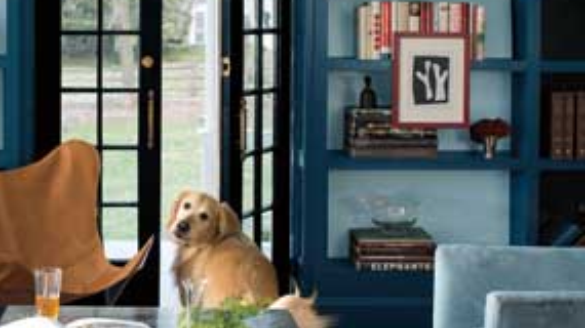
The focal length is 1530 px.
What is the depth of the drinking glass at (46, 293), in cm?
387.2
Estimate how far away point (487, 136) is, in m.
6.473
